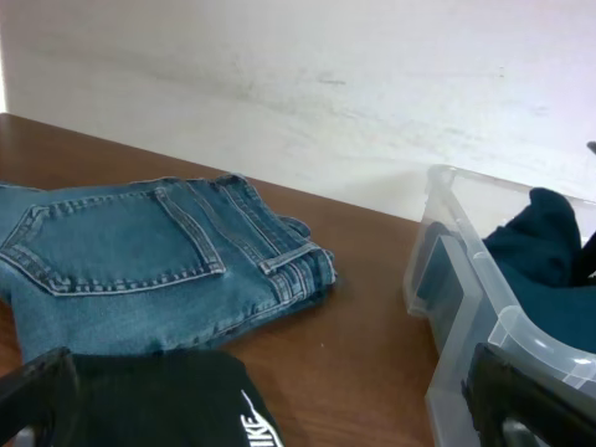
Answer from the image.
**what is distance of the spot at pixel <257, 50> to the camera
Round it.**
56 cm

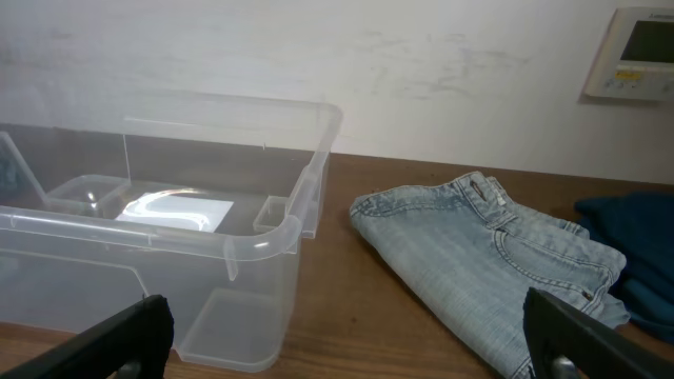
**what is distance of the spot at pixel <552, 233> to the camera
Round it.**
37 cm

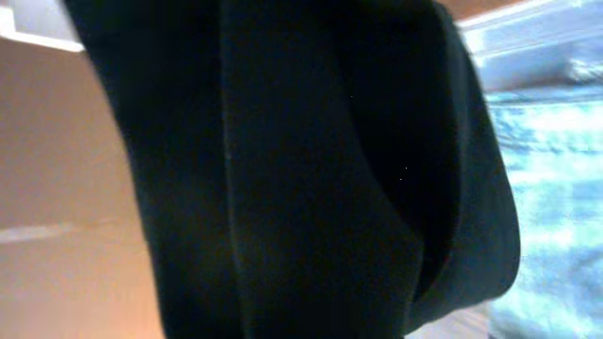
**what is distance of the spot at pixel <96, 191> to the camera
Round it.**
76 cm

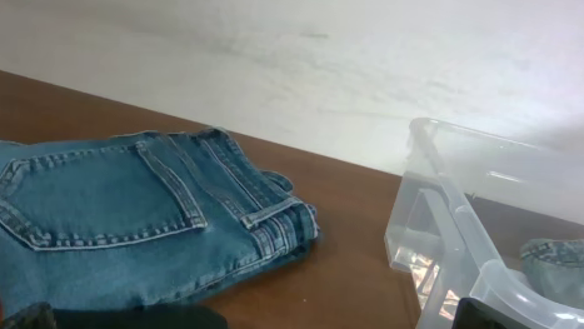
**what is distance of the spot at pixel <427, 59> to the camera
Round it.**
57 cm

